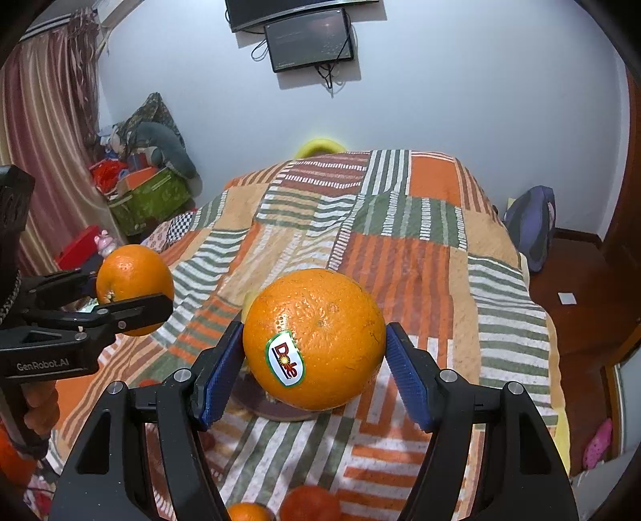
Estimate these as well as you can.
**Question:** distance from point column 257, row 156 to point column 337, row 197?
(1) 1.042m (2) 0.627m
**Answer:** 1

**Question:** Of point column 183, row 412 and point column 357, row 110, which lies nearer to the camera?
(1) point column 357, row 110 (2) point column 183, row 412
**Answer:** 2

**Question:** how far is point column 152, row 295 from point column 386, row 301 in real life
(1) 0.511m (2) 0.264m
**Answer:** 2

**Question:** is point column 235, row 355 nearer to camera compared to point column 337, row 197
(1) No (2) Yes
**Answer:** 2

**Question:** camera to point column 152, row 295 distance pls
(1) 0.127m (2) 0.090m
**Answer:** 1

